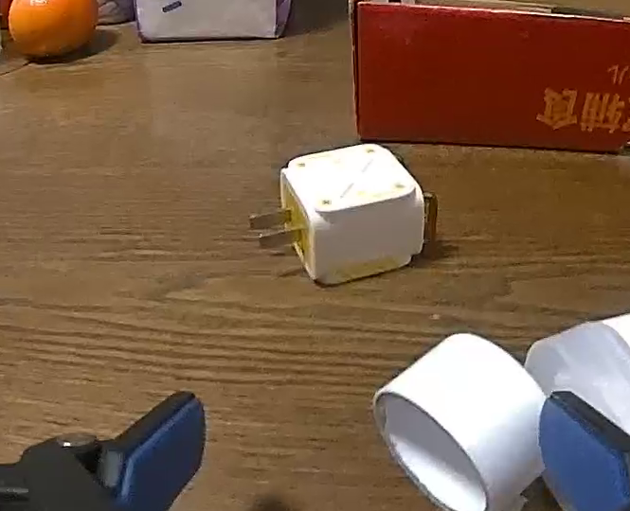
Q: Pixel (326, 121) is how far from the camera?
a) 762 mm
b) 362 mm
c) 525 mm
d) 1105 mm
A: b
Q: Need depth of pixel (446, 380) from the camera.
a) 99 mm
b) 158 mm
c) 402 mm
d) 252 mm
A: b
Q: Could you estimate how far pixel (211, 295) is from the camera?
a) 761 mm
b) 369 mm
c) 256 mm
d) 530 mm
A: c
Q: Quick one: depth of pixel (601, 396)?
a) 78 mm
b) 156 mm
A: b
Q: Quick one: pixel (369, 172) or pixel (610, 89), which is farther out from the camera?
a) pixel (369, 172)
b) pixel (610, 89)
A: b
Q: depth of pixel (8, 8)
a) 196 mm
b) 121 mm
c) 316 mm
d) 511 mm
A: d
